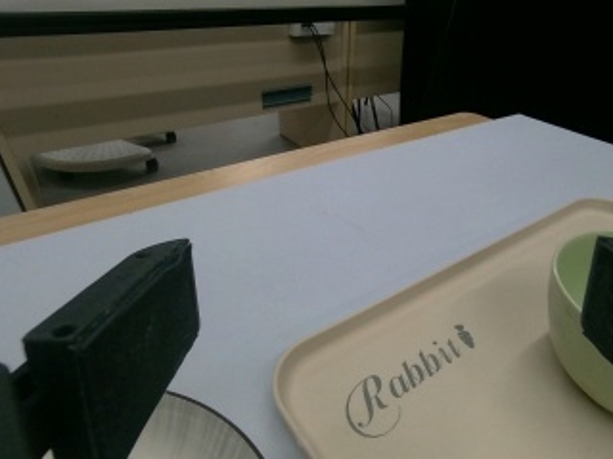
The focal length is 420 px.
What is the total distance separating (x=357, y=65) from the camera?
5.274 ft

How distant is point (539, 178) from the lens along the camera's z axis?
1.477 ft

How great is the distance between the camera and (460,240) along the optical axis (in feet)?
1.152

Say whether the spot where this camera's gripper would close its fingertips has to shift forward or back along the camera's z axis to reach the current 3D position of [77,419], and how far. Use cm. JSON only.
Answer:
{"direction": "back", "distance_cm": 5.2}

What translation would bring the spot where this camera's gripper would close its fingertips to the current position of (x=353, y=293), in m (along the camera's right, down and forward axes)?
(0.014, 0.038, 0.184)

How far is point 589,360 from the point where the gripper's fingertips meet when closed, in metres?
0.149

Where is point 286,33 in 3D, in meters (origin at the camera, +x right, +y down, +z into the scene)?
(-0.066, -0.667, 1.419)

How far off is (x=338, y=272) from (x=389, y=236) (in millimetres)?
69

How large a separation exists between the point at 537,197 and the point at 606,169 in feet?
0.452

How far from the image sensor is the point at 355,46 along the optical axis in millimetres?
1557

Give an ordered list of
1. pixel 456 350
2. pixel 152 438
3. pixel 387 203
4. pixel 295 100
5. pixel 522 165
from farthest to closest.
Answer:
pixel 295 100 → pixel 522 165 → pixel 387 203 → pixel 456 350 → pixel 152 438

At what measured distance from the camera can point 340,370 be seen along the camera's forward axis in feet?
0.779

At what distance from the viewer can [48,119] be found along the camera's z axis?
1.216m

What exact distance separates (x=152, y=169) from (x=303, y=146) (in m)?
0.682

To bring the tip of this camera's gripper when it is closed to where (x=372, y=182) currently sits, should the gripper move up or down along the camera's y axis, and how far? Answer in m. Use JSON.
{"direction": "up", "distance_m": 0.058}

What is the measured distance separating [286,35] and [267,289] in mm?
1324

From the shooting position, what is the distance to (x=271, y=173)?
1.673ft

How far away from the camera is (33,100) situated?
1177mm

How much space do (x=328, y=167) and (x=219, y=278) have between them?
0.214m

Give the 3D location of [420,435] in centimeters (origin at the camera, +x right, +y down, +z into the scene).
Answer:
(5.7, 10.3, 20.3)

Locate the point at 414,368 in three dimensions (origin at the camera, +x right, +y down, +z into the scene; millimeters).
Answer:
(63, 81, 236)

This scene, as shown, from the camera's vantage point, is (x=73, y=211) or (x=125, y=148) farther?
(x=125, y=148)

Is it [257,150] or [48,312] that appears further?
[257,150]

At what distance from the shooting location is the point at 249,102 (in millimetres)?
1487

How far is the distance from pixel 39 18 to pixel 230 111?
65.4cm

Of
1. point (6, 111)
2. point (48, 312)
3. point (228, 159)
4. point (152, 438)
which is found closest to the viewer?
point (152, 438)

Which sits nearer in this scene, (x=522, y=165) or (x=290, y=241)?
(x=290, y=241)
